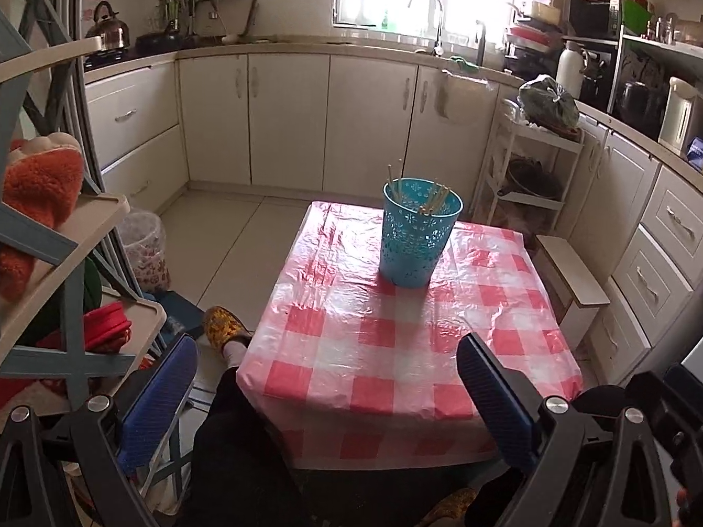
To bring the patterned bin near <147, 251> to the turquoise perforated holder near <415, 233>, should the robot move it toward the left or the right side of the image?
Answer:
right
Which direction, right or left, would a robot push the red-and-white checked plastic cover near <380, 350> to get it to the patterned bin near <147, 251>?
Answer:
left
Looking at the gripper camera image, is the turquoise perforated holder near <415, 233> narrower than 2 in? (yes/no)
Answer:
no
Relative to the patterned bin near <147, 251>, is the turquoise perforated holder near <415, 233> closer to or farther from the camera?
Answer:
closer
